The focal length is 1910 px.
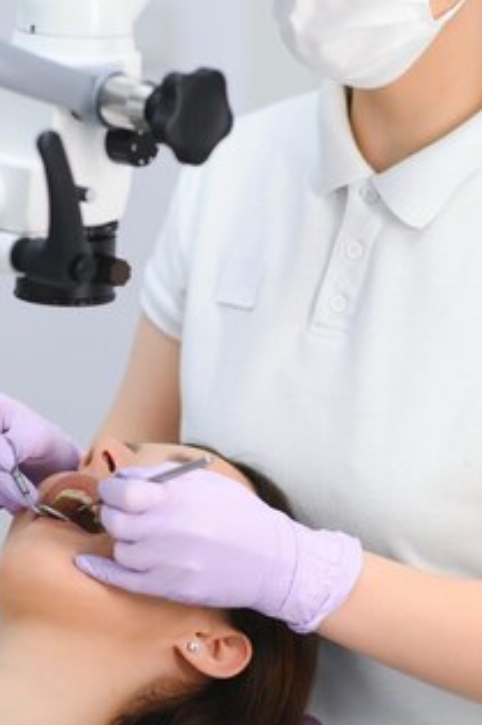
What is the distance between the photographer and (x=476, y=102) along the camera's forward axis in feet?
5.05

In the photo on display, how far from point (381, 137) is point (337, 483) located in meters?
0.29

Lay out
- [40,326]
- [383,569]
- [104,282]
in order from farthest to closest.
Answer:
[40,326], [383,569], [104,282]

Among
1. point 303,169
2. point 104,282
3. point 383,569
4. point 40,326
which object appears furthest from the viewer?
point 40,326

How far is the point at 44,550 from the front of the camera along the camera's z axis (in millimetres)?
1407

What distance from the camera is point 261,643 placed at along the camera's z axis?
1448 millimetres

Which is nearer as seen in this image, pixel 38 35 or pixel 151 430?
pixel 38 35

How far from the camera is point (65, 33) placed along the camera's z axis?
1.10 m

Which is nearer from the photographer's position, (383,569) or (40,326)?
(383,569)

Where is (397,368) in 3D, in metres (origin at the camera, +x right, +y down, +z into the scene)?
(0.12, 0.00, 1.49)

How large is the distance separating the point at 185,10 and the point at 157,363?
1138 mm

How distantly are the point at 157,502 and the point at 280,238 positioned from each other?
41 cm

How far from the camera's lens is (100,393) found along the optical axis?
286 cm

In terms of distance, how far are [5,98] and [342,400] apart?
1.60ft

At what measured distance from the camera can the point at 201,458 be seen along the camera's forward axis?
55.2 inches

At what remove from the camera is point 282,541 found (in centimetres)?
127

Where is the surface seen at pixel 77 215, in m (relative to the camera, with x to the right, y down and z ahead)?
(-0.09, -0.08, 1.07)

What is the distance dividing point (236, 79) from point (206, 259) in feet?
3.83

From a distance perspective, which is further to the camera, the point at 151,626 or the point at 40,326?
the point at 40,326

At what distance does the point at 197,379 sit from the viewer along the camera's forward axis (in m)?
1.61

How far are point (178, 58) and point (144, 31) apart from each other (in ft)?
0.23

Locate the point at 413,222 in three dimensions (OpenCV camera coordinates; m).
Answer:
(0.14, -0.11, 1.51)

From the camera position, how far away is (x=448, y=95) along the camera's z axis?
1523 millimetres
